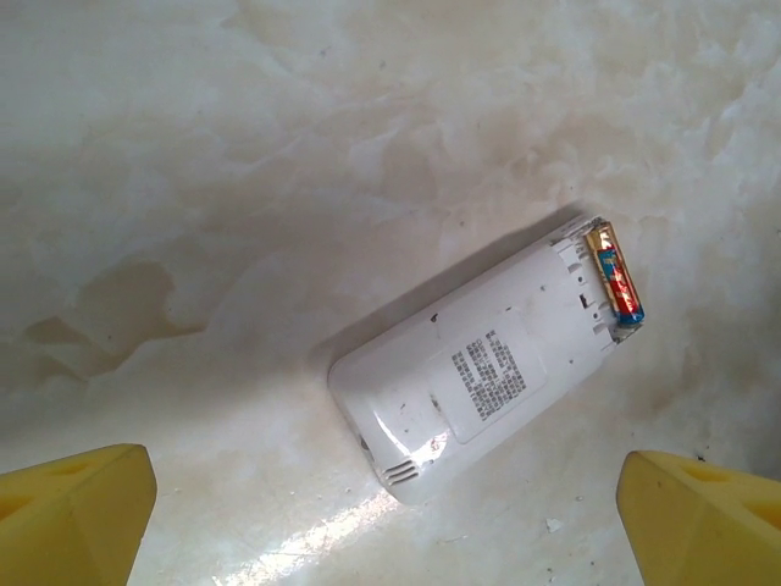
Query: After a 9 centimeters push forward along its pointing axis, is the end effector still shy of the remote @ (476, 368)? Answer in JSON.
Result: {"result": false}
